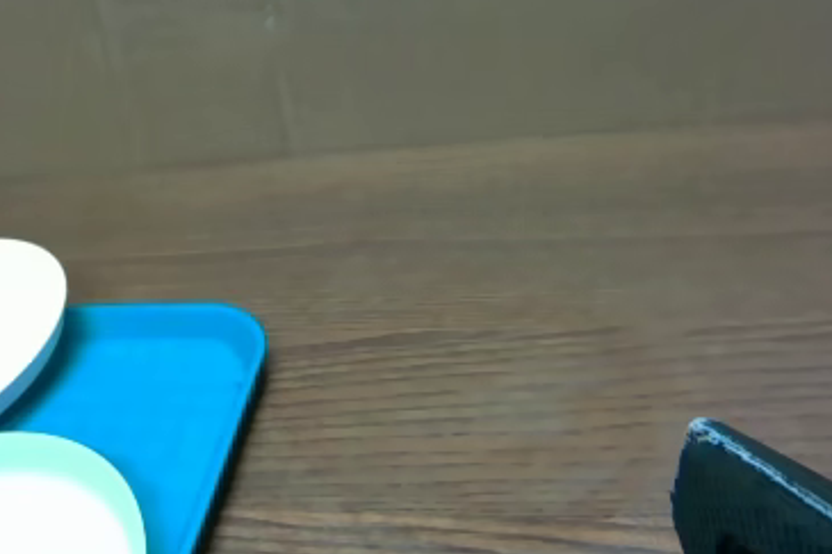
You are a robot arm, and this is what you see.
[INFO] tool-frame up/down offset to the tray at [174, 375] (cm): down by 18.5
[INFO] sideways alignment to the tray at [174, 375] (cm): left by 7.8
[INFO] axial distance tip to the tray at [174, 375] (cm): 24.6
